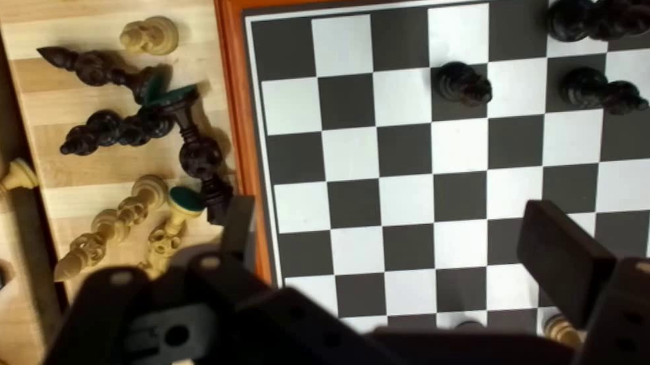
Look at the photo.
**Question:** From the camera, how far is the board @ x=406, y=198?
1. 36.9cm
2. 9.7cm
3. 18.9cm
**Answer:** 1.

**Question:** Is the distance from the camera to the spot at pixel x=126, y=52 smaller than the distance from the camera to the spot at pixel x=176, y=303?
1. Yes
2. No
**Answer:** 2.

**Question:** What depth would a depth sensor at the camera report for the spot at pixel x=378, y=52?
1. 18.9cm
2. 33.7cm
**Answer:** 2.

